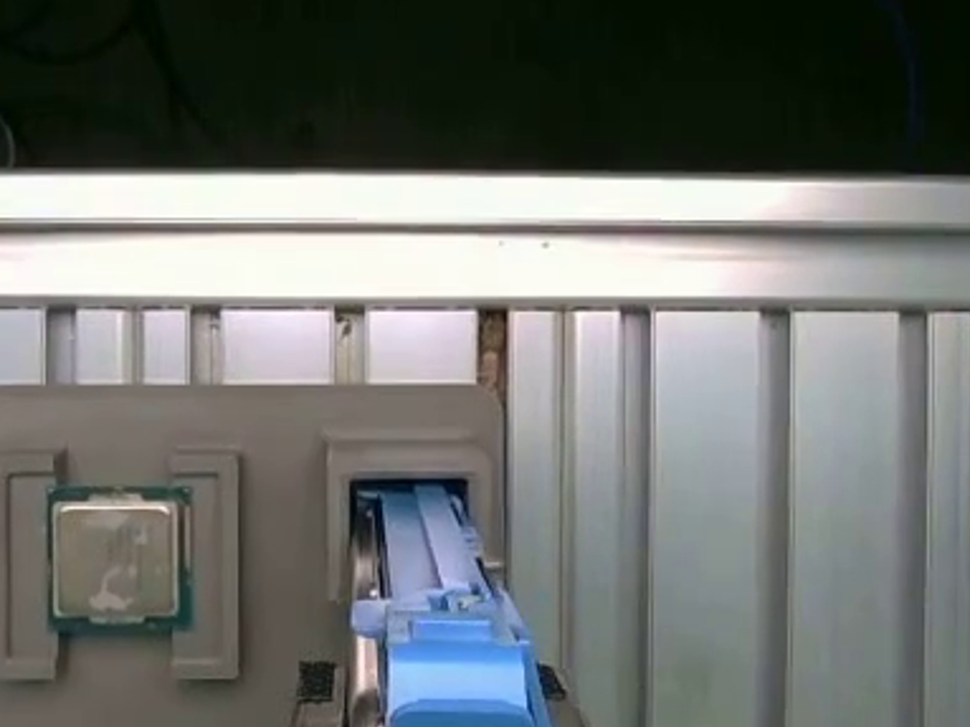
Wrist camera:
Question: Is the processor chip over 0.02 meters wide? (yes/no)
Answer: Yes

Question: Which horizontal direction in the frame leads the disk to the grey fixture plate @ [254, 429]?
Answer: left

Question: With respect to the processor chip, is the disk on the right or the left as seen in the photo?
Answer: right

Question: Imagine the robot picked up the disk and placed it at the grey fixture plate @ [254, 429]. Would it have moved the object closer to the camera or farther from the camera?
Answer: farther

Question: Would getting the processor chip to the disk involve moving it closer to the camera or farther from the camera?
Answer: closer

Question: To be placed on the grey fixture plate @ [254, 429], does the disk have to go down or up in the frame?
Answer: up

Question: Up or down in the image: which way must the processor chip move to reach the grey fixture plate @ [254, 429]?
Answer: up

